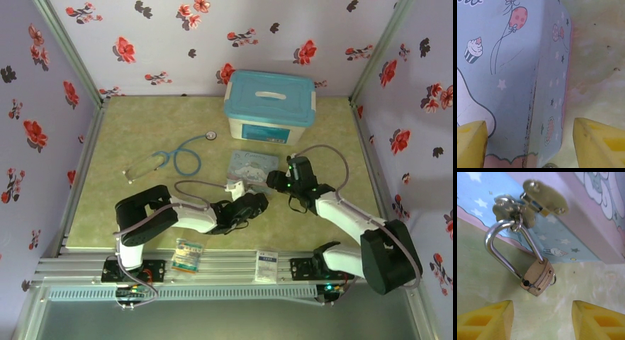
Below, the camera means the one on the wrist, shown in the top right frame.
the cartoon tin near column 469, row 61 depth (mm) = 112
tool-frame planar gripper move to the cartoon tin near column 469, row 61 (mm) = left by 37 and up by 23
